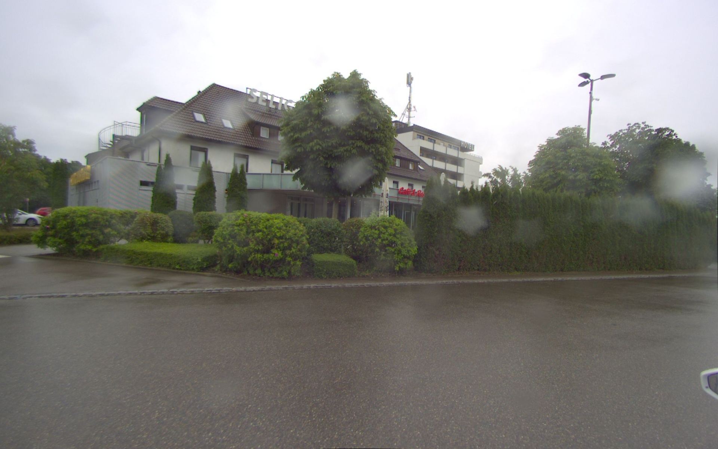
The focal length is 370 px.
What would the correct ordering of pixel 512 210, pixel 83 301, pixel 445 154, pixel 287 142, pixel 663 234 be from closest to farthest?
1. pixel 83 301
2. pixel 512 210
3. pixel 287 142
4. pixel 663 234
5. pixel 445 154

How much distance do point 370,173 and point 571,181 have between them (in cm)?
1049

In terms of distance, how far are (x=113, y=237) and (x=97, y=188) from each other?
12.0 metres

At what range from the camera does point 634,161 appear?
2388 cm

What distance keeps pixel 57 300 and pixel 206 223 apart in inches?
180

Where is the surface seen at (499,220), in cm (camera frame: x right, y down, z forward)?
(480, -21, 1280)

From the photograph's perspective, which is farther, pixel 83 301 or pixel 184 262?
pixel 83 301

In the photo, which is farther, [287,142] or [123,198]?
[123,198]

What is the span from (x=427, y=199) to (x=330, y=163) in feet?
14.1

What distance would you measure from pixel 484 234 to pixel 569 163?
8219 millimetres

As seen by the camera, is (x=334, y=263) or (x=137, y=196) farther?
(x=137, y=196)

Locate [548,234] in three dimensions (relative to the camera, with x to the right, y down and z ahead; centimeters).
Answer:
(695, 27, 1374)

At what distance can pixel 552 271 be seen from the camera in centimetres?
1374

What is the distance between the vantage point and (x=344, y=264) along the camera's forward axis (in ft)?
33.6

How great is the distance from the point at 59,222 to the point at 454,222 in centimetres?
1183

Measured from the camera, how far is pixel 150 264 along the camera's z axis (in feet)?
32.4

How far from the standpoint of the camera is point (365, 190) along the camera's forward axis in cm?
1622

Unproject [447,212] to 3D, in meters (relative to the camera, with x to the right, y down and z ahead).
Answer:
(2.76, -0.46, 11.80)

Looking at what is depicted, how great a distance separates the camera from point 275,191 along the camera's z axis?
83.3 feet

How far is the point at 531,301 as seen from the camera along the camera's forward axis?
13.4 m

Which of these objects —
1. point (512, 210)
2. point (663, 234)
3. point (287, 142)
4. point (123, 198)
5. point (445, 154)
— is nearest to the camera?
point (512, 210)

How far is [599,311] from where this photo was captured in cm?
1481

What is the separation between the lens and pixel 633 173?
2404 cm
